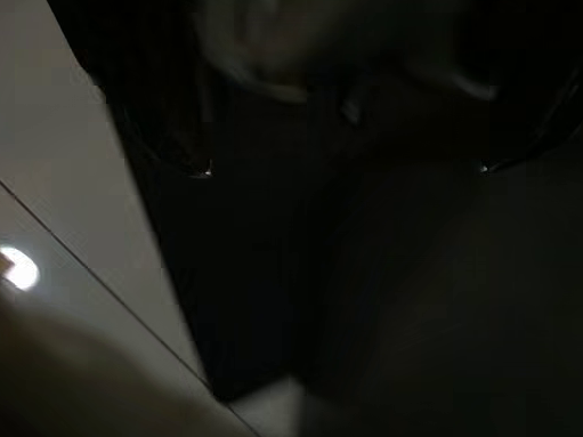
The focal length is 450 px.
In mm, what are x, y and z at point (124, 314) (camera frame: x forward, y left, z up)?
(639, 231, -134)

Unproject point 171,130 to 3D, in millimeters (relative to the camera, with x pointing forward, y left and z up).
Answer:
(87, 22, 17)

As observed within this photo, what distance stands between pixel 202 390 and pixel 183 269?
0.22m

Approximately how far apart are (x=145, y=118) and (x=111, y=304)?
60.6 centimetres

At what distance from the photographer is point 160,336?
2.183 feet

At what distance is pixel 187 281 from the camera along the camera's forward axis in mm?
653

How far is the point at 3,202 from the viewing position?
0.56 m

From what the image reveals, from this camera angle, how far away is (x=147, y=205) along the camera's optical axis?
616mm

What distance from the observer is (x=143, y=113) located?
0.08 m

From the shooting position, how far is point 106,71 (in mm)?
76

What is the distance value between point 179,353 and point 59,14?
66.9cm

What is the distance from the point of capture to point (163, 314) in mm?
653

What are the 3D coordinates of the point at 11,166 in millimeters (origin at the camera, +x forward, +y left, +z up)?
(556, 335, 63)

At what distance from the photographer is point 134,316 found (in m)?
0.64

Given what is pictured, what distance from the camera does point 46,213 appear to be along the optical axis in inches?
22.68

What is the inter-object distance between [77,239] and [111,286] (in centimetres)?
7.9
